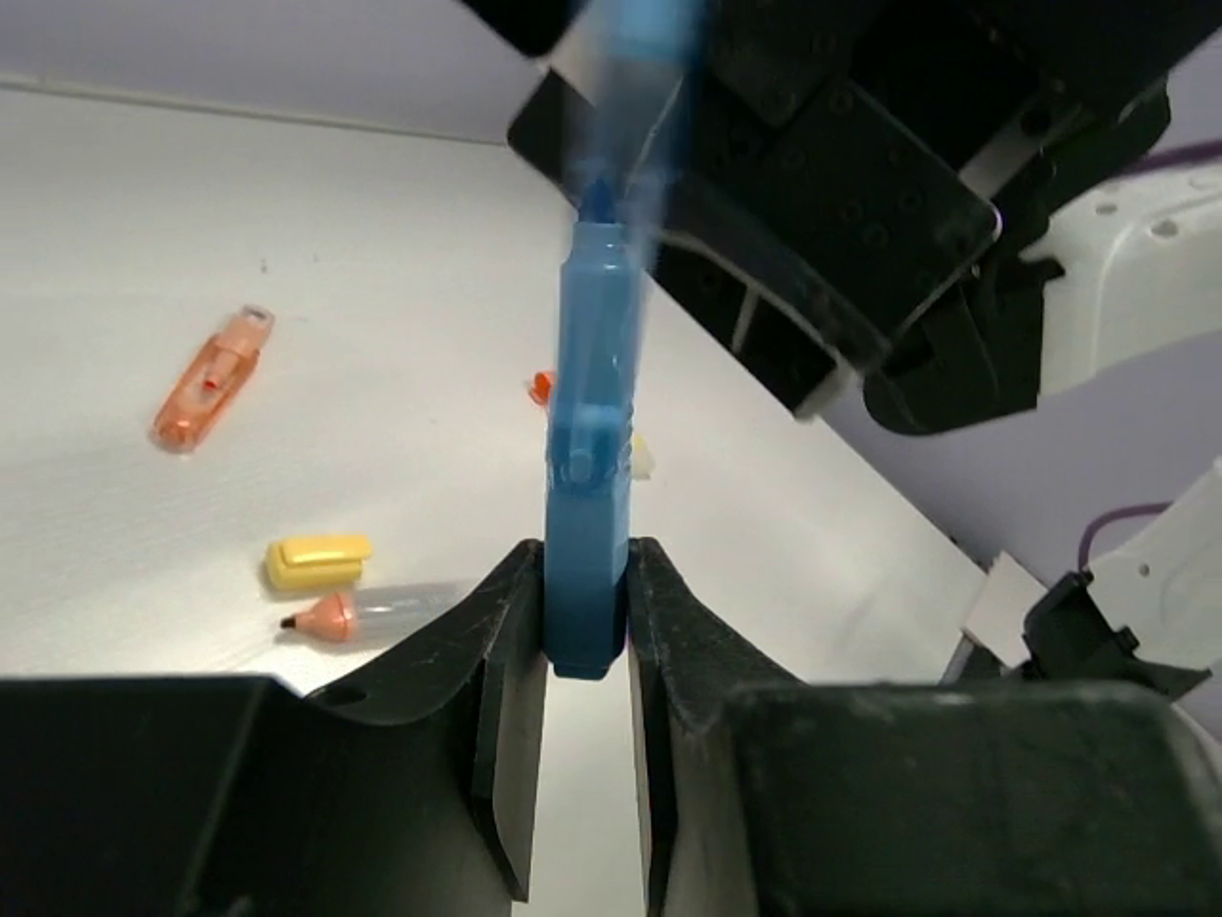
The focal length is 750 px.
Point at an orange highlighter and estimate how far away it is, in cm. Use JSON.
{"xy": [226, 362], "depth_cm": 40.2}
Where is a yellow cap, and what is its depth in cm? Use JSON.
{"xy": [316, 562], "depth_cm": 33.7}
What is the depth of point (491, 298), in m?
0.61
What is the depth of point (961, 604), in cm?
64.6
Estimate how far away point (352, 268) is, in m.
0.54
